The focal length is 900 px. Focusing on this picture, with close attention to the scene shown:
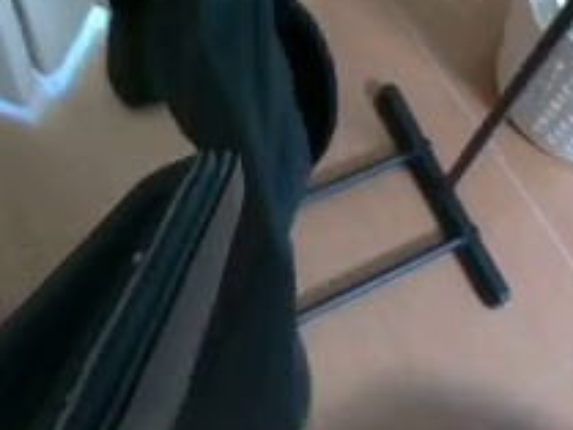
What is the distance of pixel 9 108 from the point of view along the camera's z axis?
61.17 inches

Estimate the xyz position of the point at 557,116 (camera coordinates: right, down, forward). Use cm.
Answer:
(44.0, -16.2, 140.6)

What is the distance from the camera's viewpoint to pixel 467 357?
1.42 m

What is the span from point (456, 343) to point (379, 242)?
0.689ft

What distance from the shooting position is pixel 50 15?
1409 mm

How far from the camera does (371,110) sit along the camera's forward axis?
1.59 metres

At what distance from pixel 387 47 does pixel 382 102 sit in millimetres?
122

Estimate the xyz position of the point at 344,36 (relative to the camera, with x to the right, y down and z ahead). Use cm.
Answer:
(11.1, -32.2, 163.8)

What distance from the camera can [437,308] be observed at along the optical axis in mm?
1450

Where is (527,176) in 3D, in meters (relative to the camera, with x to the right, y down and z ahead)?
(0.429, -0.069, 1.550)

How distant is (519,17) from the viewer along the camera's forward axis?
1.44 meters

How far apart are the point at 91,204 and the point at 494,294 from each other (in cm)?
64.7

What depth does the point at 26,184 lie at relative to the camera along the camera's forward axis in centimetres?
150.7

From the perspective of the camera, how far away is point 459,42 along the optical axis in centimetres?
165.4

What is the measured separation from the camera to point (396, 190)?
5.014ft
